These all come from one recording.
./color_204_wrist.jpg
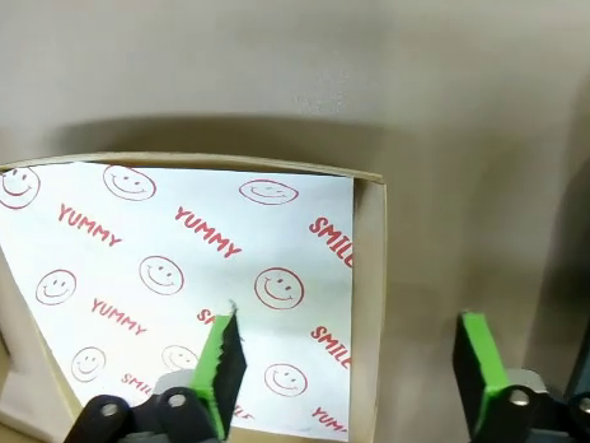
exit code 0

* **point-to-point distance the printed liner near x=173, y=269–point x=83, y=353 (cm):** 6
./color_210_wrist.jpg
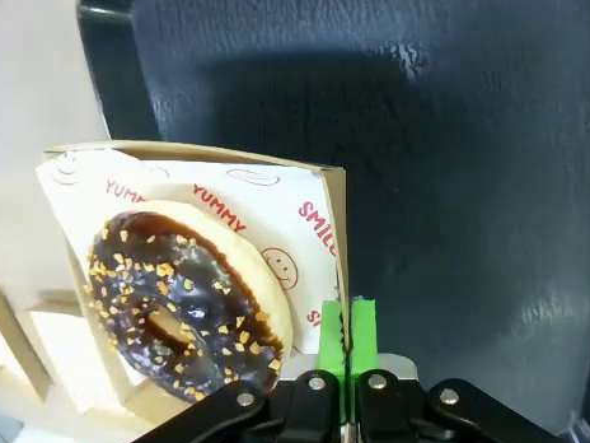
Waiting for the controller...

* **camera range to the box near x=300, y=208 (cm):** 14
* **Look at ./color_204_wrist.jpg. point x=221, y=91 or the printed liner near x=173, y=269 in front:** point x=221, y=91
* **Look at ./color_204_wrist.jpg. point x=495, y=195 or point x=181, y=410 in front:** point x=181, y=410
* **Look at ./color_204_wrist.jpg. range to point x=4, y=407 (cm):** 25
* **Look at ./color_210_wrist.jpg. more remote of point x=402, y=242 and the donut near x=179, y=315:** point x=402, y=242
